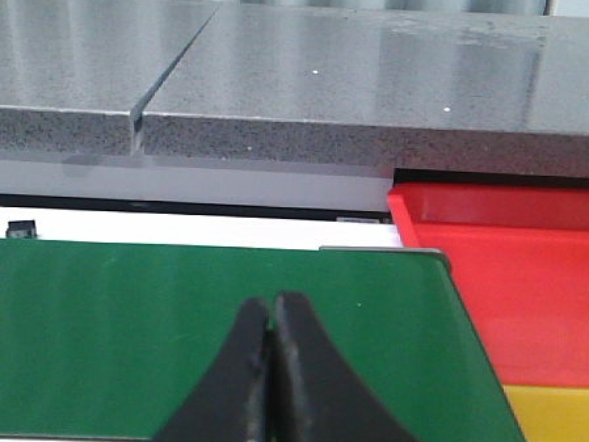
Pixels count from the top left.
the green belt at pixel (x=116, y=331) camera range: 0.31 m
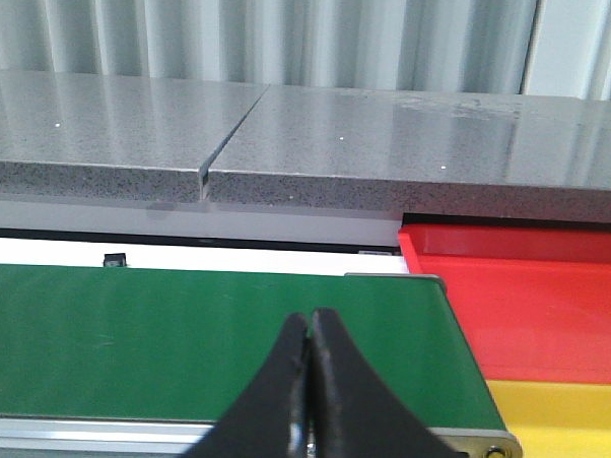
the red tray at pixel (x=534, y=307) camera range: 0.48 m
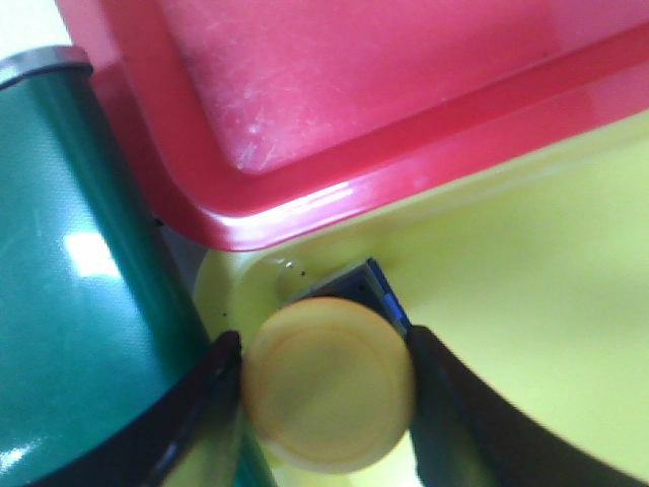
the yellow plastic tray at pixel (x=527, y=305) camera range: 0.19 m
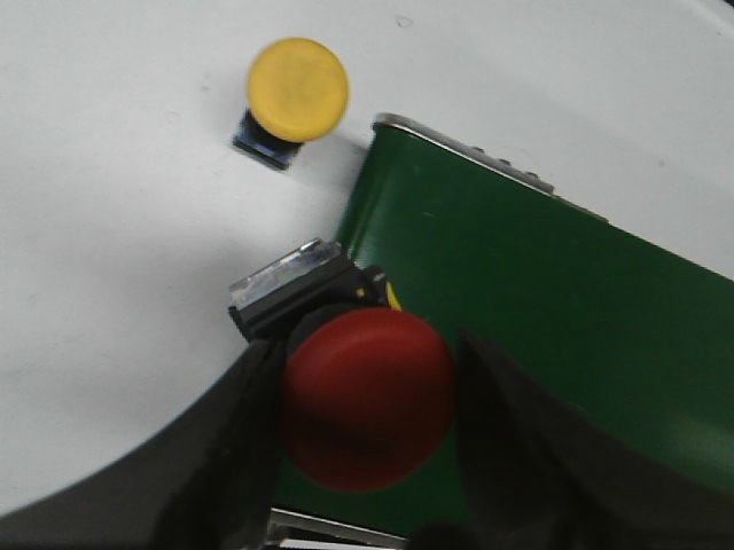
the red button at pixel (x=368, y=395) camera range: 0.11 m
